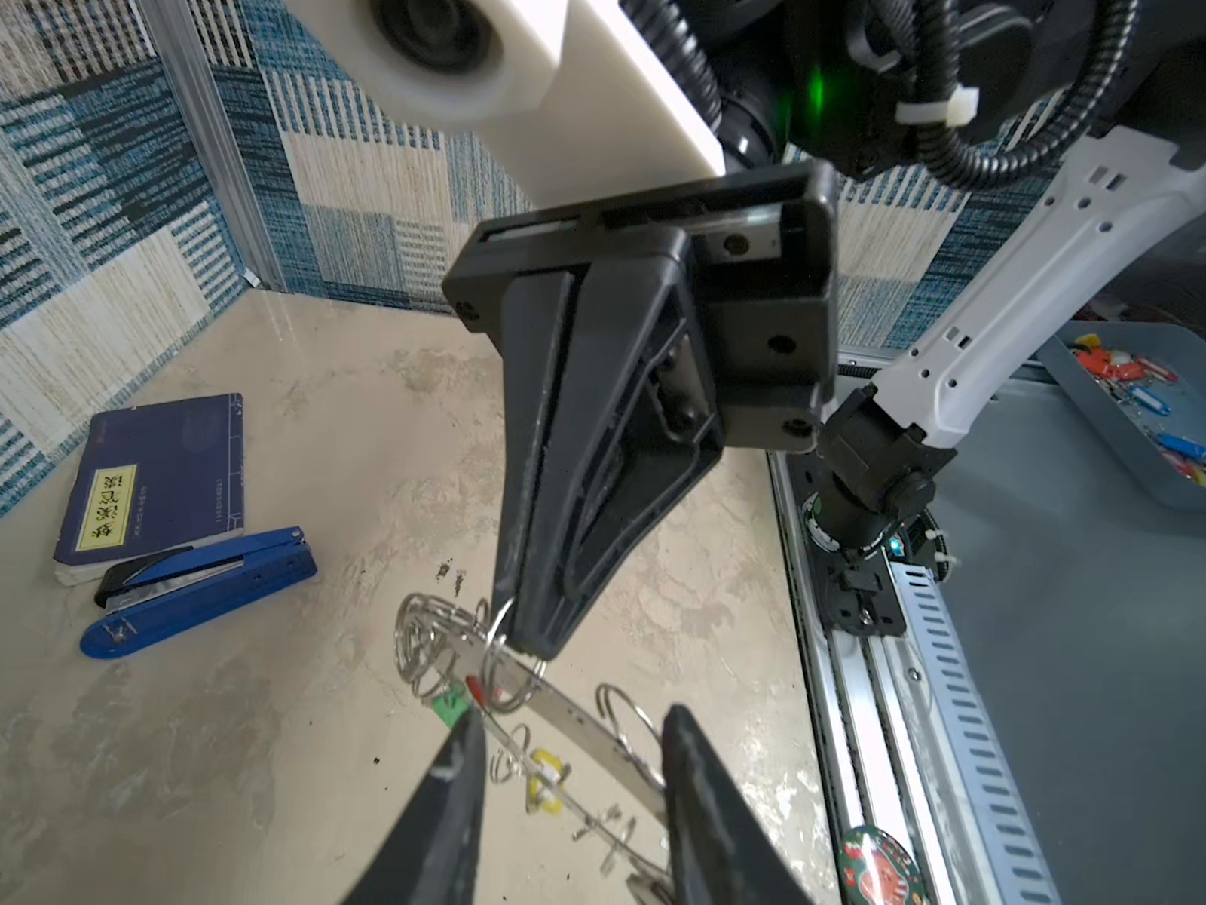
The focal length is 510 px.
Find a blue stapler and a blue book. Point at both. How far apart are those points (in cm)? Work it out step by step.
Blue stapler: pixel (161, 592), depth ≈ 39.2 cm
Blue book: pixel (157, 495), depth ≈ 46.6 cm
Difference in the image plane ≈ 8.9 cm
Depth difference = 46.6 − 39.2 = 7.4 cm
Straight-line distance = √(difference in the image plane² + depth difference²) = √(8.9² + 7.4²) = 11.6 cm
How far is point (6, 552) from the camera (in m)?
0.434
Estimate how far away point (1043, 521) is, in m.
0.528
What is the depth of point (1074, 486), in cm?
56.2
